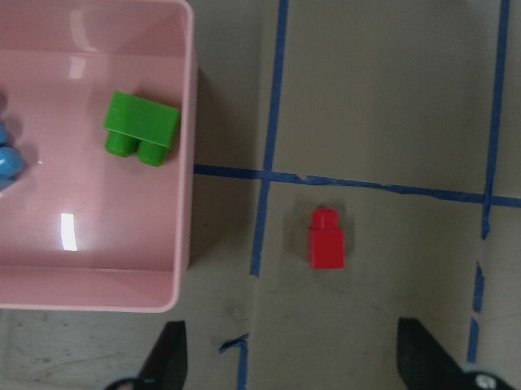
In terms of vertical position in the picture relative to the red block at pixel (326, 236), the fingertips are further down.
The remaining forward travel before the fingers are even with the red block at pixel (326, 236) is 20.2 centimetres.
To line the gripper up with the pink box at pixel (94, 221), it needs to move 18.1 centimetres left.
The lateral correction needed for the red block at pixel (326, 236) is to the right.
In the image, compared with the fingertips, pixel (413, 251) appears higher.
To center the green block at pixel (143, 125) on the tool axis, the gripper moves 12.2 centimetres left and 10.0 centimetres up.
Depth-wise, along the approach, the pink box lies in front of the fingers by 22.3 centimetres.
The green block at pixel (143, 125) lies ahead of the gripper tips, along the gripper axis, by 20.2 centimetres.
